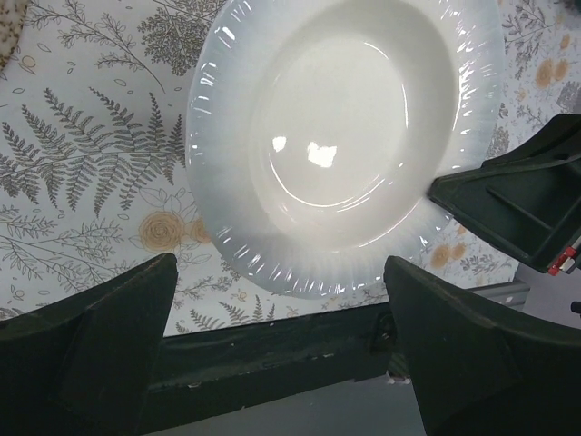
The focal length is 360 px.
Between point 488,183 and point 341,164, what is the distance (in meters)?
0.09

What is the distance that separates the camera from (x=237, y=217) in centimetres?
16.2

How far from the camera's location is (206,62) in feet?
0.42

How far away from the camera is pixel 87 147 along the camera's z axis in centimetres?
27.7

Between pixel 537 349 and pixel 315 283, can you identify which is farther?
pixel 315 283

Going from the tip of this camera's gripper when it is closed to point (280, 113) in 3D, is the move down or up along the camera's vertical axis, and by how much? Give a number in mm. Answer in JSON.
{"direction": "up", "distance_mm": 70}

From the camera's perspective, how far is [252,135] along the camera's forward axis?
0.520 ft

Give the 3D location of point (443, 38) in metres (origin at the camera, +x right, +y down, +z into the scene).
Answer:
(0.080, -0.091, 0.176)

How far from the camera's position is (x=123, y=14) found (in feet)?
0.86

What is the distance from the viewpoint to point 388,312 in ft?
1.68

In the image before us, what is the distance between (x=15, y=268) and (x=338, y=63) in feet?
0.94

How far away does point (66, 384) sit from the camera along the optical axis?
0.252ft

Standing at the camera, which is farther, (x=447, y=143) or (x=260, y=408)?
(x=260, y=408)

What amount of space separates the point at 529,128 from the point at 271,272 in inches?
21.54

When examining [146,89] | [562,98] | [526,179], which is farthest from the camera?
[562,98]

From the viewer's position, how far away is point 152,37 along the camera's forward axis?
274 millimetres

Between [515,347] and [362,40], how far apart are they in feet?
0.52

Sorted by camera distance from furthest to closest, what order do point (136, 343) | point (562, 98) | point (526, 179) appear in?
point (562, 98), point (526, 179), point (136, 343)

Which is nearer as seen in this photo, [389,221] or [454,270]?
[389,221]

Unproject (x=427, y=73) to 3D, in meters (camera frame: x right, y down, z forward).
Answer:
(0.078, -0.081, 0.192)

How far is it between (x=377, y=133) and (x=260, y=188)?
83 mm

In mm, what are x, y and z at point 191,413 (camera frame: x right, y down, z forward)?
(-107, 222, 408)

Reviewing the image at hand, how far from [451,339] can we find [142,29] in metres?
0.29

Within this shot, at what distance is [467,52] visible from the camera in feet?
0.60

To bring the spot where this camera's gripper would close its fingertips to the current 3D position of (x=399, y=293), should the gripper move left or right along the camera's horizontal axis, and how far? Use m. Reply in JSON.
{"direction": "right", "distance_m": 0.045}

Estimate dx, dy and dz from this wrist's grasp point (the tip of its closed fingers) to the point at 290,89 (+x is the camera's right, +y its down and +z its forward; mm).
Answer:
(5, -81, 20)

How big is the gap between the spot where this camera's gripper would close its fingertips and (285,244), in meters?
0.04
